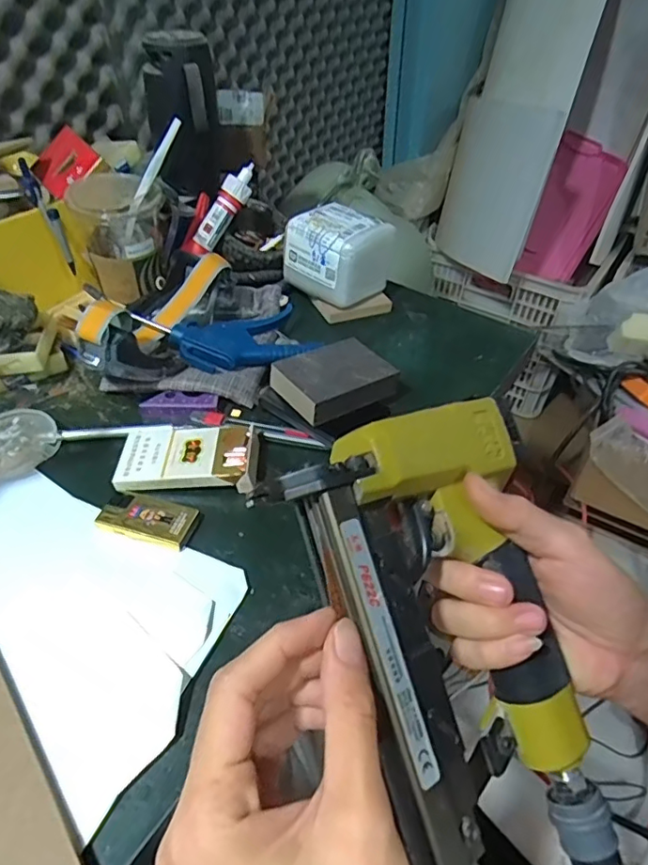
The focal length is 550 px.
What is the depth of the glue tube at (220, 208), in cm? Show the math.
Edge pixels: (252, 162), (202, 253)
Actual span: about 11.7 cm
Span in the image = sqrt((252 - 202)^2 + (253 - 162)^2) = 104 px
Distance from the camera = focal length * actual span / span in the image = 550 * 11.7 / 104 = 61.9 cm
